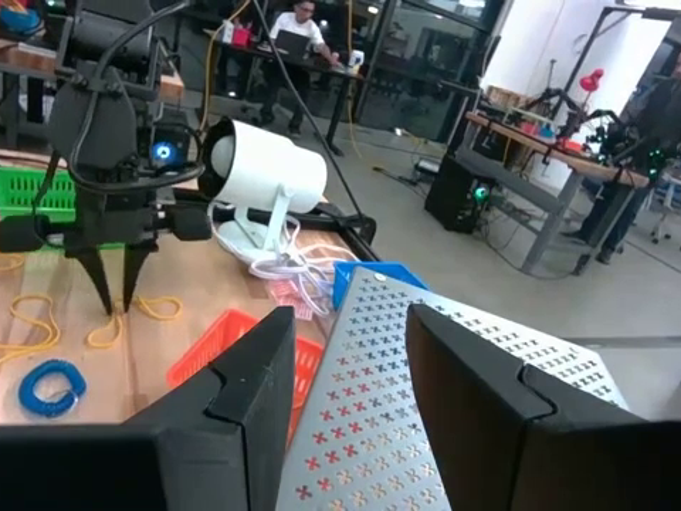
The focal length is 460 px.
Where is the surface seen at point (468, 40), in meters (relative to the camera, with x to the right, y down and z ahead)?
(1.268, -2.136, 4.622)

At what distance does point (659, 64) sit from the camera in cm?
362.5

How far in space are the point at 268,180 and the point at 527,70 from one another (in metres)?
4.24

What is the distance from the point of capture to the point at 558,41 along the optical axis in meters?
3.96

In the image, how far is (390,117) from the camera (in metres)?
4.89

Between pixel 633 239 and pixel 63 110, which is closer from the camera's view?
pixel 63 110

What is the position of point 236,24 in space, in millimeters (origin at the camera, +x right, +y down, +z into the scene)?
(-876, -1930, 3796)

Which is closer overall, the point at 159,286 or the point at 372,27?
the point at 159,286

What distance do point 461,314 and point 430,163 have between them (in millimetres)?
4895

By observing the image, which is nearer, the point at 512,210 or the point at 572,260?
the point at 512,210

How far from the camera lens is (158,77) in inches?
16.31

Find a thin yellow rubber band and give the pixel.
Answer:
[148, 308]

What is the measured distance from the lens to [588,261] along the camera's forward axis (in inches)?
147.19

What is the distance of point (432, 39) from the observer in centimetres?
453.8

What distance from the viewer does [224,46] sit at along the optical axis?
12.632ft

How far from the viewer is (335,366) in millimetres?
296

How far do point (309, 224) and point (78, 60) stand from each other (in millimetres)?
458

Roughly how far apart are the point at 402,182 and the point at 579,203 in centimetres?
160.2
